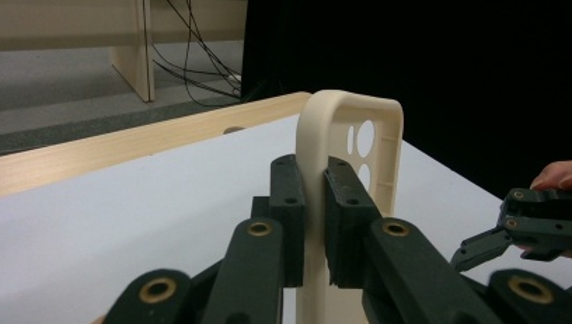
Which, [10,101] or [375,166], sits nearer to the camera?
[375,166]

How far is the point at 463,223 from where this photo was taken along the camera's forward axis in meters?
0.409

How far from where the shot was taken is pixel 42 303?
236mm

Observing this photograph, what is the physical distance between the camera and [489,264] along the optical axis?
359 millimetres

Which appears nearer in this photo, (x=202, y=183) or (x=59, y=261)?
(x=59, y=261)

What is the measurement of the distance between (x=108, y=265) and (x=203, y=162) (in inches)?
6.76

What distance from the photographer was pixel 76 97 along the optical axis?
5.354 ft

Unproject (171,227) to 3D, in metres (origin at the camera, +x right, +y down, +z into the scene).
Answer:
(-0.119, 0.069, 0.315)

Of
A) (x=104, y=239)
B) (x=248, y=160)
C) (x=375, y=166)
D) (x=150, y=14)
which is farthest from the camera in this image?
(x=150, y=14)

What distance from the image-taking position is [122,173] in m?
0.359

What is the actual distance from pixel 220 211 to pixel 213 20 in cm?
161.0

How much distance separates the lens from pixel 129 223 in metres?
0.309

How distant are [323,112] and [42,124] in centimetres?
175.9

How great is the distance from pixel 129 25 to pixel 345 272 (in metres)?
1.716

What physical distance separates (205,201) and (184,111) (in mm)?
1496

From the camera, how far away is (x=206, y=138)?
480mm

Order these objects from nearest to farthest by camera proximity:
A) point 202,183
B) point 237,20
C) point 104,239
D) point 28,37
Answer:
point 104,239 < point 202,183 < point 28,37 < point 237,20

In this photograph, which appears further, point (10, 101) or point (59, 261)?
point (10, 101)

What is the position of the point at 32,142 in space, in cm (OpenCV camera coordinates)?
(-110.6, -8.6, 130.5)

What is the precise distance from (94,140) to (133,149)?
57 millimetres

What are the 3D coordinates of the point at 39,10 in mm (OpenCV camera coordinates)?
(-1002, -617, 1215)

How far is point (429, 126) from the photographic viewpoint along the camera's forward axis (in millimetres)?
1023

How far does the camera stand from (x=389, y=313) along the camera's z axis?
0.067 meters
